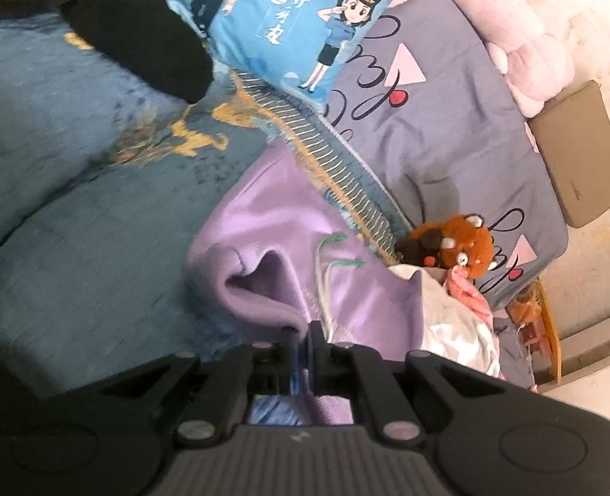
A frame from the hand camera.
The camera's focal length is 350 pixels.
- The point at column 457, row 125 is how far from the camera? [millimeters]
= 762
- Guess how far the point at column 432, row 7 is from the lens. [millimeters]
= 650
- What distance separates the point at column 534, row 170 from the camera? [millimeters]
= 787
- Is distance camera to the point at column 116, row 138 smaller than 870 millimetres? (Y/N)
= Y.
